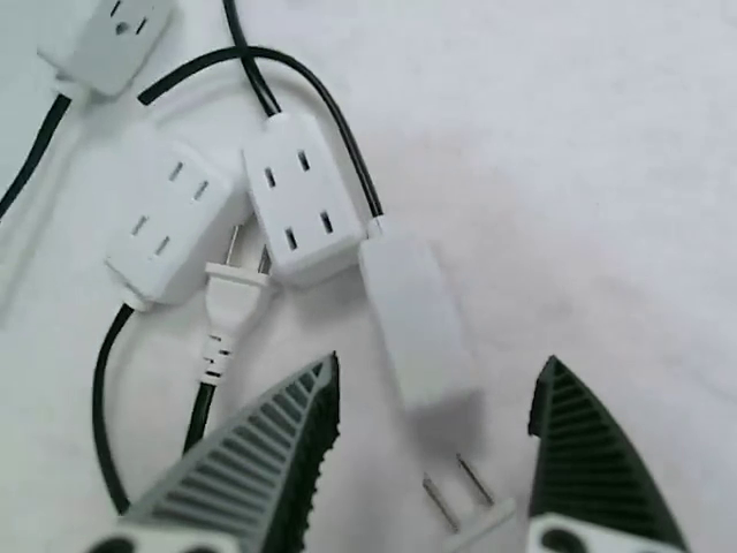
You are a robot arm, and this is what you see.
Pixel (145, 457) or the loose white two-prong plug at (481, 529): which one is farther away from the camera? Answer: That's pixel (145, 457).
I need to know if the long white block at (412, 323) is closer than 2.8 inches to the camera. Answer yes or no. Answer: No
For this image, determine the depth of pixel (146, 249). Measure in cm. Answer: Estimated at 15.9 centimeters.
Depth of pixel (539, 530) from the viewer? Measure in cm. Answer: I'd say 7.7 centimeters.
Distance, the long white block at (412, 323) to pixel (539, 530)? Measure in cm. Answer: Roughly 6.8 centimeters in a straight line.
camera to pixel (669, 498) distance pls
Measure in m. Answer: It's 0.128 meters away.
